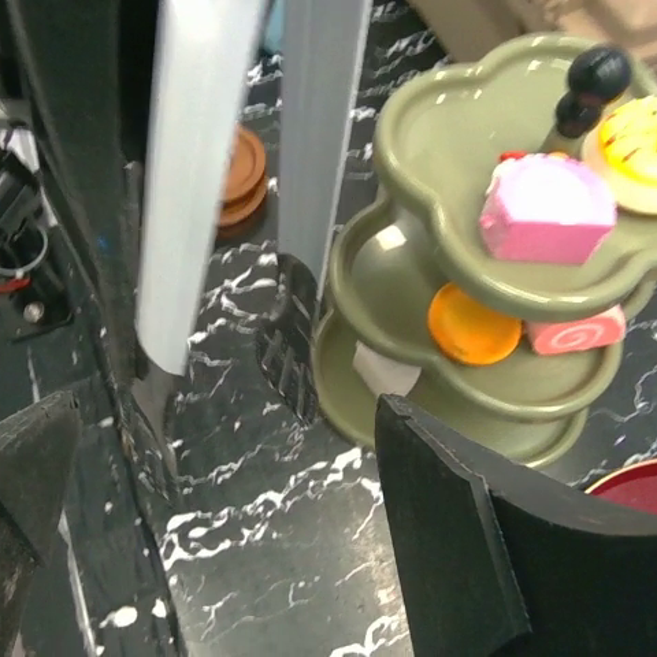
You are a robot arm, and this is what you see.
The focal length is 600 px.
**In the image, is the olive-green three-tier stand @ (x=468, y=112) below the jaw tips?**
no

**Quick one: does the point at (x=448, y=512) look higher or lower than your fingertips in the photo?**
lower

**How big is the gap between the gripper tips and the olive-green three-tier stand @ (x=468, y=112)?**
about 12.0 inches

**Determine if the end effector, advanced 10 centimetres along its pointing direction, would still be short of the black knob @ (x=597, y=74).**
yes

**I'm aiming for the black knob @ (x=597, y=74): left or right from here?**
right

